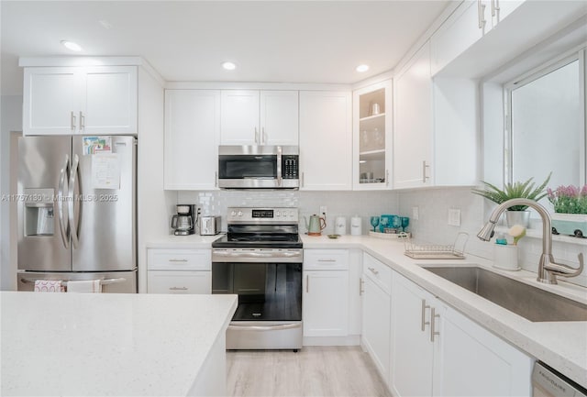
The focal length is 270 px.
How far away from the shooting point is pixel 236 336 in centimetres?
220

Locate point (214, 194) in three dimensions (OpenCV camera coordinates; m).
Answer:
(-0.84, -0.04, 2.86)

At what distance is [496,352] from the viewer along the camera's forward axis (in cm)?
85

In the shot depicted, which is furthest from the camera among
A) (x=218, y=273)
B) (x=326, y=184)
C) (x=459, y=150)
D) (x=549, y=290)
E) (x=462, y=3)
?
(x=326, y=184)

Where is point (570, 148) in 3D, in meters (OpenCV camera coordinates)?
(1.34, -0.24, 1.31)

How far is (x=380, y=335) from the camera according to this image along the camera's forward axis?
1.85 meters

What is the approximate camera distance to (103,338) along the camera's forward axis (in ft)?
2.22

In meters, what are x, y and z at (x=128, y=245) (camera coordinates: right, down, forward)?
(-1.27, 0.36, 2.08)

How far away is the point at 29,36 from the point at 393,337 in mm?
3094

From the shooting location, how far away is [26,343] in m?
0.65

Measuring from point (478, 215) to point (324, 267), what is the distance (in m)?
1.17

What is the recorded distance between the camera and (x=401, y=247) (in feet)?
6.79

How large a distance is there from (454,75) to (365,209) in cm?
151

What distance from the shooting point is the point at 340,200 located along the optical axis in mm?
2895

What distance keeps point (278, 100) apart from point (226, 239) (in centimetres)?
140

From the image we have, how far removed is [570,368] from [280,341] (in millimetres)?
1925

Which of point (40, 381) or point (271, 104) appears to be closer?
point (40, 381)

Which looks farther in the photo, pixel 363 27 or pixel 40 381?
pixel 363 27

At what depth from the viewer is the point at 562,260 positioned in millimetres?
1242

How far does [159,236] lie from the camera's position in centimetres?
245

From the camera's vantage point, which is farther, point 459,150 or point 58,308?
point 459,150

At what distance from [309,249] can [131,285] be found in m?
1.42

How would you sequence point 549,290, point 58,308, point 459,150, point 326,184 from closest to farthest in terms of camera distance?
point 58,308 < point 549,290 < point 459,150 < point 326,184
